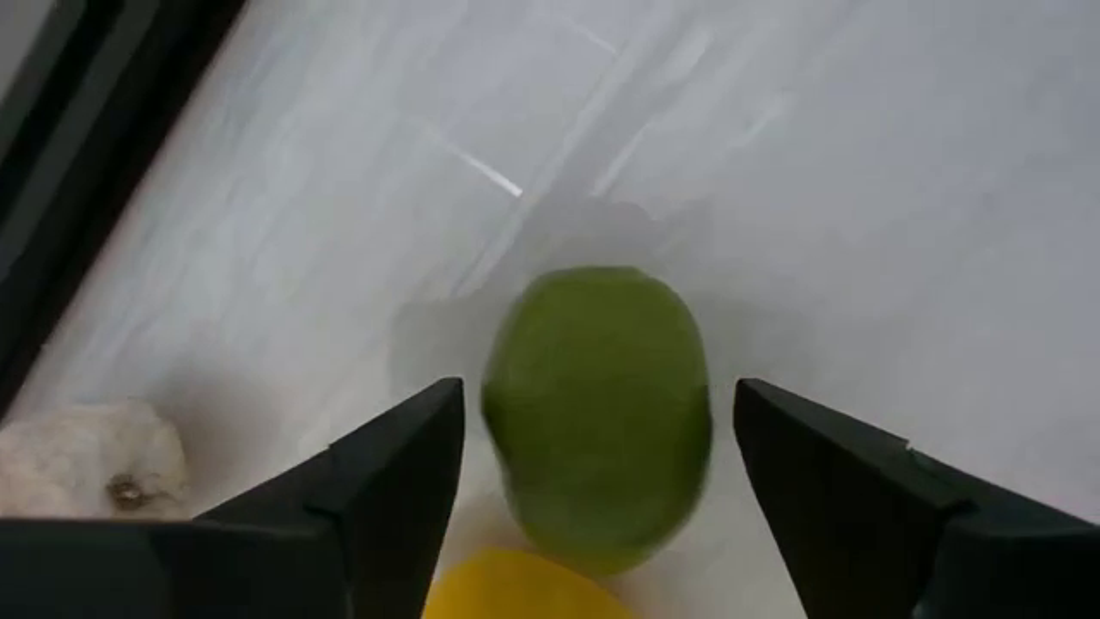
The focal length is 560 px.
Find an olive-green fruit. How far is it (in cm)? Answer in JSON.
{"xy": [598, 429], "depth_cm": 9.1}
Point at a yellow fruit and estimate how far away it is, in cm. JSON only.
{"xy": [523, 590], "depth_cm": 12.5}
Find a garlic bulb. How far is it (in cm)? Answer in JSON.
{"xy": [78, 456], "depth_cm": 10.8}
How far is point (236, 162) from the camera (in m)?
0.132
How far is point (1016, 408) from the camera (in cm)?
12.8
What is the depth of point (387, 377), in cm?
13.5
